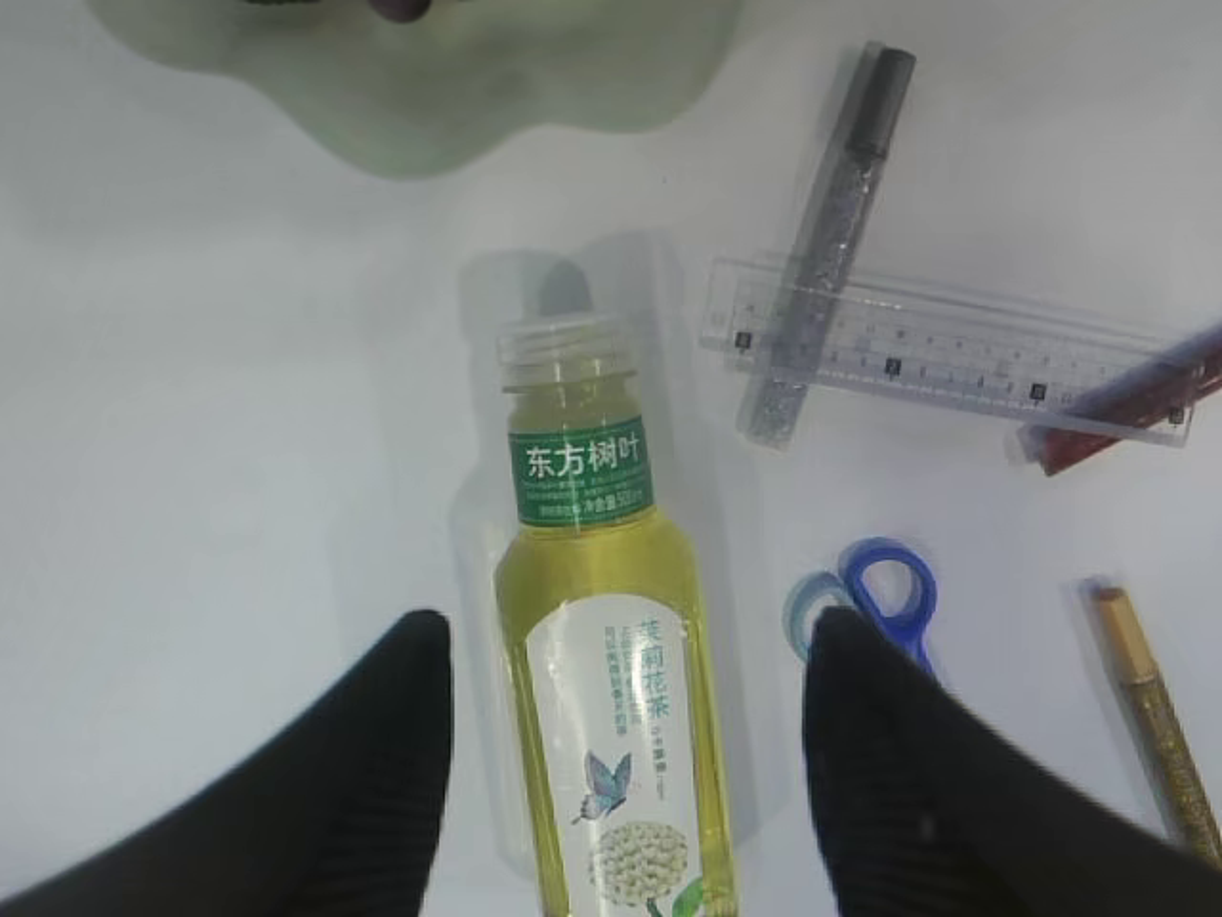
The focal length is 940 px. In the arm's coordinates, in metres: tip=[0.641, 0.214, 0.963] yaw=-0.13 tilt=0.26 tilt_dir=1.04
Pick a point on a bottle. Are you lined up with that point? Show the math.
Bottle: at (604, 629)
Going straight down, the gripper lands at: (569, 475)
Error right in the image ≈ 0.009 m
Error up in the image ≈ -0.041 m
Image right, in the arm's axes = (cos(yaw), sin(yaw)) = (cos(-0.13), sin(-0.13)) = (0.992, -0.130)
Image up, in the arm's axes = (-sin(yaw), cos(yaw)) = (0.130, 0.992)
Move = error right × image right + error up × image up = 0.009 × (0.992, -0.130) + (-0.041) × (0.130, 0.992) = (0.004, -0.042) m
Goal = tip + move = (0.641, 0.214) + (0.004, -0.042) = (0.645, 0.172) m
Length of the move = √(0.004² + (-0.042)²) = 0.042 m
Lined up (within 0.02 m)? 0.042 ≥ 0.02, so no
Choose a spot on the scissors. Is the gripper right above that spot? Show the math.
Scissors: at (821, 591)
Going straight down, the gripper lands at: (569, 475)
Error right in the image ≈ 0.090 m
Error up in the image ≈ -0.051 m
Image right, in the arm's axes = (cos(yaw), sin(yaw)) = (cos(-0.13), sin(-0.13)) = (0.992, -0.130)
Image up, in the arm's axes = (-sin(yaw), cos(yaw)) = (0.130, 0.992)
Move = error right × image right + error up × image up = 0.090 × (0.992, -0.130) + (-0.051) × (0.130, 0.992) = (0.083, -0.062) m
Goal = tip + move = (0.641, 0.214) + (0.083, -0.062) = (0.724, 0.152) m
Length of the move = √(0.083² + (-0.062)²) = 0.104 m
Lined up (within 0.02 m)? 0.104 ≥ 0.02, so no
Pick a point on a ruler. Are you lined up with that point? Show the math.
Ruler: at (1024, 362)
Going straight down, the gripper lands at: (569, 475)
Error right in the image ≈ 0.157 m
Error up in the image ≈ 0.029 m
Image right, in the arm's axes = (cos(yaw), sin(yaw)) = (cos(-0.13), sin(-0.13)) = (0.992, -0.130)
Image up, in the arm's axes = (-sin(yaw), cos(yaw)) = (0.130, 0.992)
Move = error right × image right + error up × image up = 0.157 × (0.992, -0.130) + 0.029 × (0.130, 0.992) = (0.160, 0.008) m
Goal = tip + move = (0.641, 0.214) + (0.160, 0.008) = (0.801, 0.222) m
Length of the move = √(0.160² + 0.008²) = 0.160 m
Lined up (within 0.02 m)? 0.160 ≥ 0.02, so no
